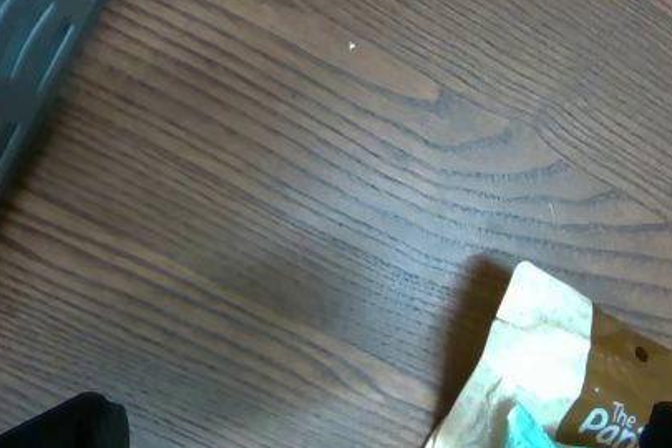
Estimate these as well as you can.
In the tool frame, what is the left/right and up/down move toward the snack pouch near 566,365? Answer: 7.7cm right; 7.1cm down
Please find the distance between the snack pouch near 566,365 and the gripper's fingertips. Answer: Approximately 14.6cm
